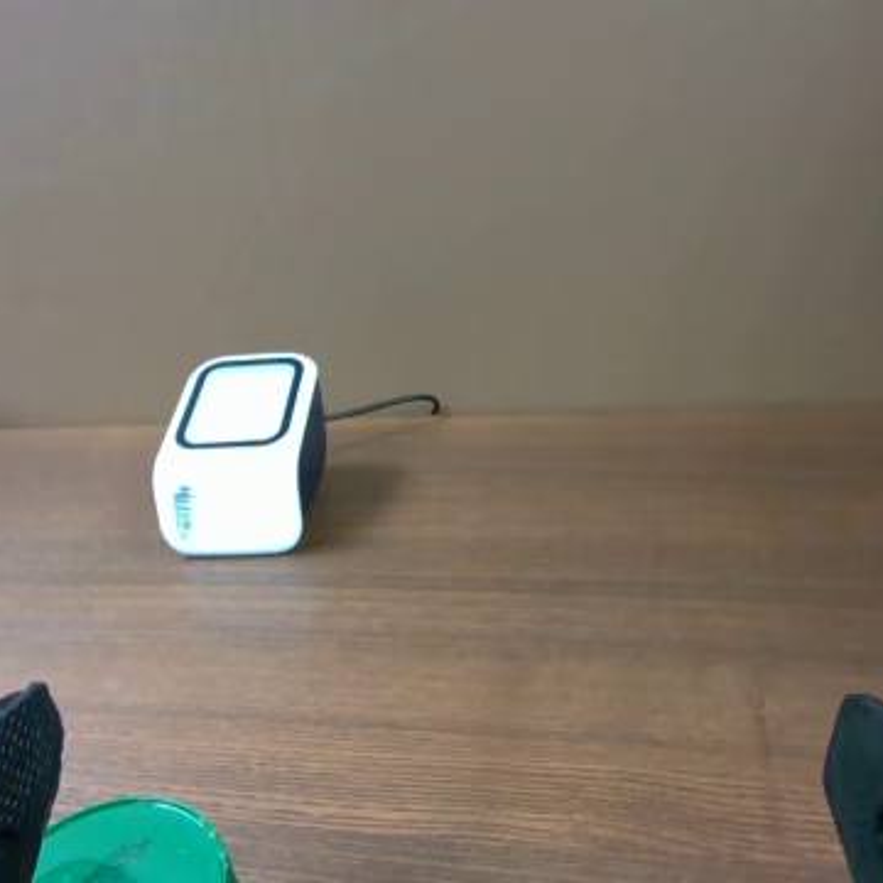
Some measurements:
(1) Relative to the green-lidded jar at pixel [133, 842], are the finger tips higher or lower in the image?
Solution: Higher
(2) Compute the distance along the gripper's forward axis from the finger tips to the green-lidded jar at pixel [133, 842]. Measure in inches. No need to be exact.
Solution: 3 inches
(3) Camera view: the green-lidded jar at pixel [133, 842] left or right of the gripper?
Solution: Left
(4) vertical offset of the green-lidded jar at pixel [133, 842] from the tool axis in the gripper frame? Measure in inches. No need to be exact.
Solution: Down: 4 inches
